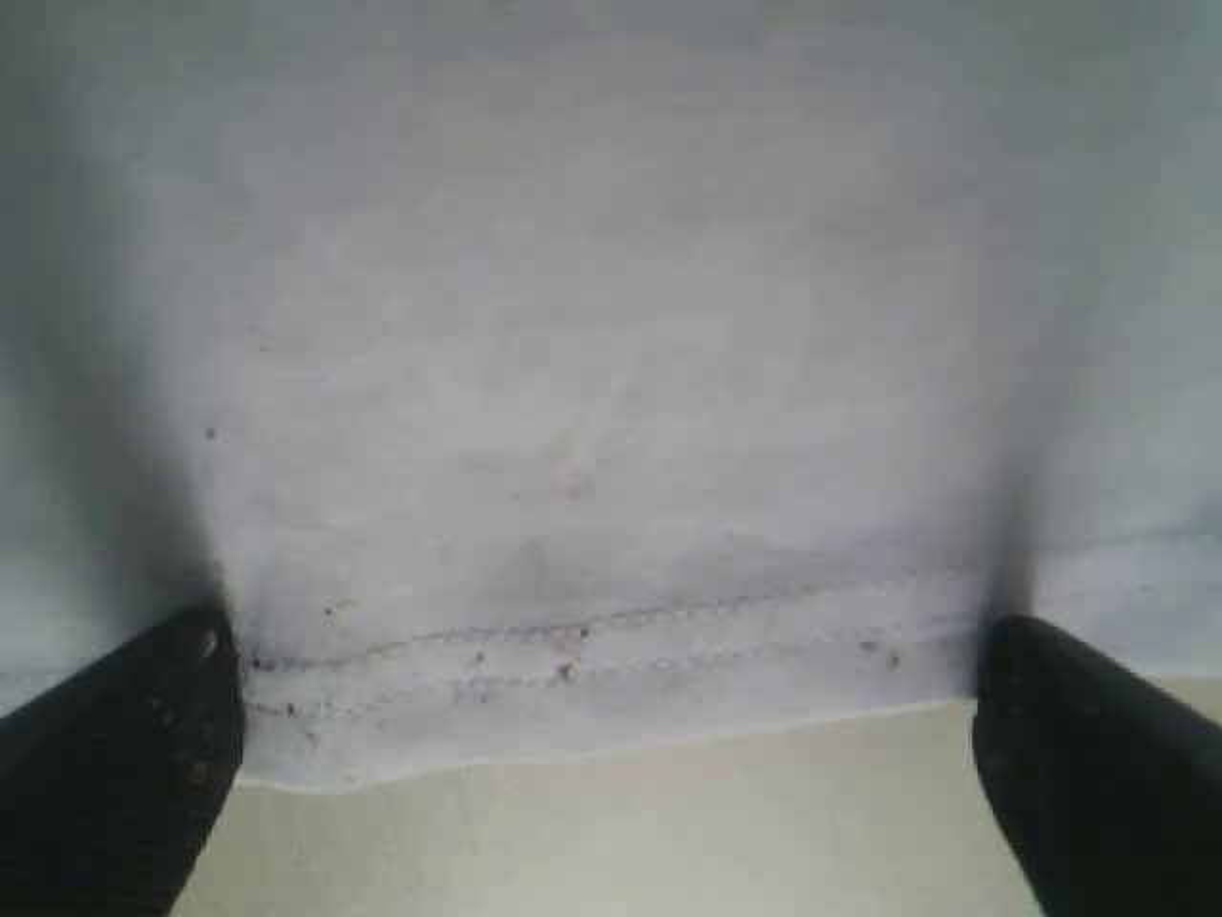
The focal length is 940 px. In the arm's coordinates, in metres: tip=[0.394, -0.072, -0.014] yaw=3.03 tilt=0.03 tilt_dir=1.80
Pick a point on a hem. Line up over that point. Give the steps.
Hem: at (575, 660)
Going straight down, the gripper lands at: (604, 674)
Gap right in the image ≈ -0.004 m
Gap up in the image ≈ 0.002 m
Image right, in the arm's axes = (cos(yaw), sin(yaw)) = (cos(3.03), sin(3.03)) = (-0.994, 0.111)
Image up, in the arm's axes = (-sin(yaw), cos(yaw)) = (-0.111, -0.994)
Move = gap right × image right + gap up × image up = -0.004 × (-0.994, 0.111) + 0.002 × (-0.111, -0.994) = (0.004, -0.002) m
Goal = tip + move = (0.394, -0.072) + (0.004, -0.002) = (0.398, -0.074) m
Length of the move = √(0.004² + (-0.002)²) = 0.004 m
Lined up before moving (within 0.02 m)? 0.004 < 0.02, so yes
